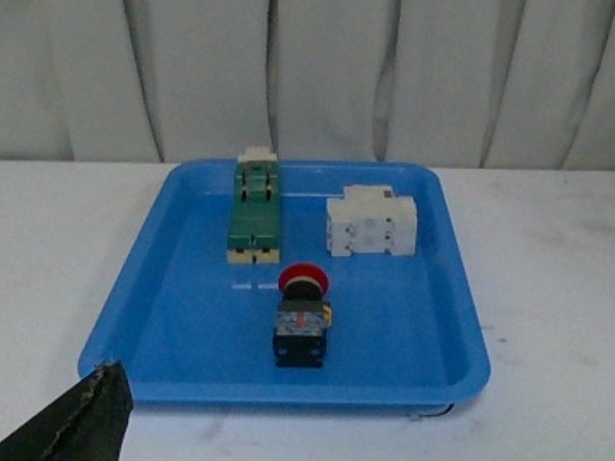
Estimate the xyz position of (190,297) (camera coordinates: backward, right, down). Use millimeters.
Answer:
(-546, -93, 54)

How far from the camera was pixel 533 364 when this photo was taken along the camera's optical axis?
476 millimetres

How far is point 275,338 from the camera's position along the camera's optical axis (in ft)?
1.51

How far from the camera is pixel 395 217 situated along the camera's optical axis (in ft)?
1.93

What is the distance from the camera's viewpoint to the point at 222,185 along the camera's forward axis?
0.69 m

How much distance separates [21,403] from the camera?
0.45m

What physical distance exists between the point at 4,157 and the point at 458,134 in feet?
1.63

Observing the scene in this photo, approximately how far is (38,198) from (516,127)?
1.631 ft

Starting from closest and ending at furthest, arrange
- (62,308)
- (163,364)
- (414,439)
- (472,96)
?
1. (414,439)
2. (163,364)
3. (62,308)
4. (472,96)

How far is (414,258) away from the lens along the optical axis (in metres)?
0.59

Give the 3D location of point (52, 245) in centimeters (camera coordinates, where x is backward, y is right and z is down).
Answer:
(-62.0, -22.9, 1.3)

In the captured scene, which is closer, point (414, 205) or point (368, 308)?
point (368, 308)

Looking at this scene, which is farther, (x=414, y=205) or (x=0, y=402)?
(x=414, y=205)

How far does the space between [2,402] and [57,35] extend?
367 millimetres

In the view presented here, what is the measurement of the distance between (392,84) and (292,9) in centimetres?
12.6

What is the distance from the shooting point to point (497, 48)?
65.9cm

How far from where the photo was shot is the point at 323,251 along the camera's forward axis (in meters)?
0.60

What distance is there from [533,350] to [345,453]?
0.17m

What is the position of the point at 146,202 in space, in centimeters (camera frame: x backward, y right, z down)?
(-68.8, -16.1, -2.8)

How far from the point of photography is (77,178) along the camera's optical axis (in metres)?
0.74

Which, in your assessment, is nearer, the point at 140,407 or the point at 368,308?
the point at 140,407

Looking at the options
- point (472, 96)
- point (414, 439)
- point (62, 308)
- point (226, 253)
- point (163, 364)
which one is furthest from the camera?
point (472, 96)

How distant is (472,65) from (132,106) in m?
0.34
